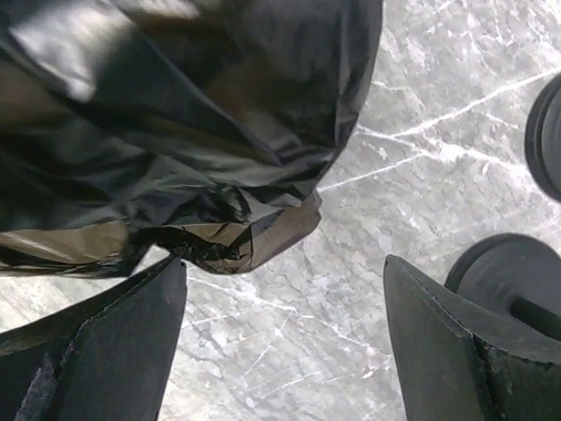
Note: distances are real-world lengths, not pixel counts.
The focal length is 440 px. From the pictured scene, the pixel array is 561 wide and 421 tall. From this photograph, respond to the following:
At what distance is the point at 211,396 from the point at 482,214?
0.254 m

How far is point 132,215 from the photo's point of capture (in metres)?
0.101

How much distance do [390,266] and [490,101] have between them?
0.247 meters

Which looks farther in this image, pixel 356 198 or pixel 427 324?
pixel 356 198

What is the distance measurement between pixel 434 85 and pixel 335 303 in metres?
0.179

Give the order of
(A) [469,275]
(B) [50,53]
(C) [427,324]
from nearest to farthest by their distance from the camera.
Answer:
(B) [50,53]
(C) [427,324]
(A) [469,275]

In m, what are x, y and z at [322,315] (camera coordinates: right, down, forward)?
(0.032, 0.080, 0.334)

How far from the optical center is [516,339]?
75 millimetres

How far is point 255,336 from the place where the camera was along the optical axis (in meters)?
0.331

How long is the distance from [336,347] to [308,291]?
0.051 metres

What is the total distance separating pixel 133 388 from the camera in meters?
0.105

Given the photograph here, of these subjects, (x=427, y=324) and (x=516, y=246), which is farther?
(x=516, y=246)

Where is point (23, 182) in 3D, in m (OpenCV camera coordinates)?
(-0.046, -0.005, 0.079)

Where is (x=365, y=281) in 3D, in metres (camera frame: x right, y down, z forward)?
(0.066, 0.055, 0.334)

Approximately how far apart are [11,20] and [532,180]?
364mm

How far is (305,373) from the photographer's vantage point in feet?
1.115

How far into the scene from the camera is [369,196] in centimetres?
32.5

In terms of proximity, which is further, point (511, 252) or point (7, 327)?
point (511, 252)

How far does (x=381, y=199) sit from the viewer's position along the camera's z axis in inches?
12.85

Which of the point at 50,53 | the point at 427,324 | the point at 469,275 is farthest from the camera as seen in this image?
the point at 469,275

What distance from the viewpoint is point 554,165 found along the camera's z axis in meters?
0.322

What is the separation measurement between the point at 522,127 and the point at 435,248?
116 mm

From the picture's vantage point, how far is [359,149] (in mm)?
319
